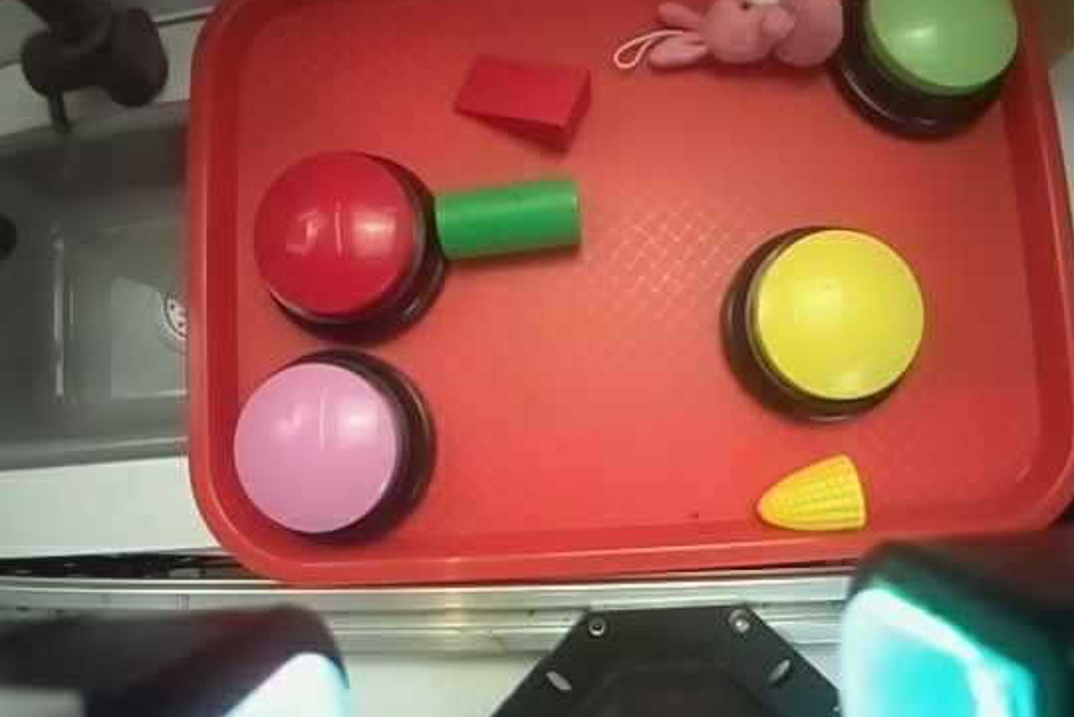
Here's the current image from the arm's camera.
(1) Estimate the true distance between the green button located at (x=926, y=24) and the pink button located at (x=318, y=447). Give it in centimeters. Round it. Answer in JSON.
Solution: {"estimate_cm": 32}
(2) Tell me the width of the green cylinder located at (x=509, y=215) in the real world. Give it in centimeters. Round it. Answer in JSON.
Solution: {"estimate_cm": 3}
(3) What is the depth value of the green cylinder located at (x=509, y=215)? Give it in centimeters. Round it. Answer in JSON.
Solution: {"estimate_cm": 28}
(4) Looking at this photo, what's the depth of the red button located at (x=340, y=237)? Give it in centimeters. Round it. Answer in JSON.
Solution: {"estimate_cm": 27}
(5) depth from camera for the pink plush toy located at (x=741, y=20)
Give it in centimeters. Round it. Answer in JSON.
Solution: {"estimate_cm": 28}
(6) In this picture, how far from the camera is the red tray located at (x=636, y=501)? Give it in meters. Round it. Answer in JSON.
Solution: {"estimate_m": 0.30}
